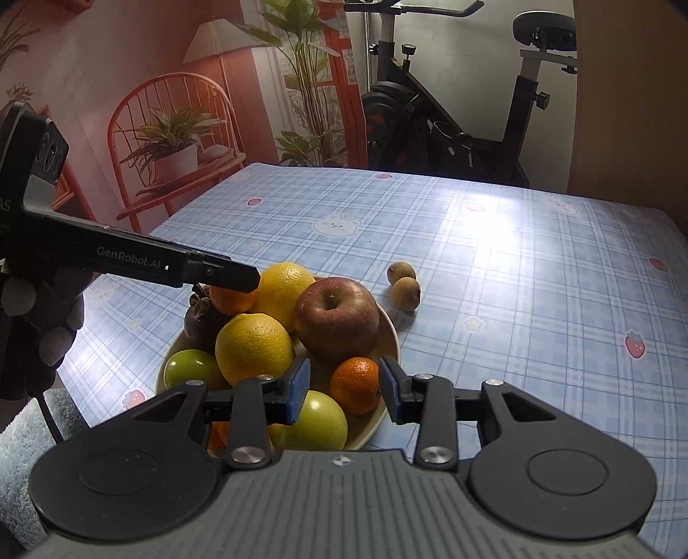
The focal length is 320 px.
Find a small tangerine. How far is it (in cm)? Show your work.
Position in the image: (357, 385)
Opposite edges: (352, 357), (355, 416)
Size in the image = √((355 - 352)² + (416 - 357)²) = 59 px
Real size ≈ 3.8 cm
Distance from the camera = focal length × real size / size in the image = 320 × 3.8 / 59 = 20.6 cm
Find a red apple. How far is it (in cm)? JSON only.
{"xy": [337, 320], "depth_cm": 20.9}
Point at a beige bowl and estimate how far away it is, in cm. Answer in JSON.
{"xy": [389, 340], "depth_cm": 22.7}
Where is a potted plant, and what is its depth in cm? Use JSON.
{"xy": [171, 150], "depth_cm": 80.3}
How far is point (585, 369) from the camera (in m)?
0.194
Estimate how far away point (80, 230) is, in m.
0.111
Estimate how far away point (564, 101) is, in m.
0.790
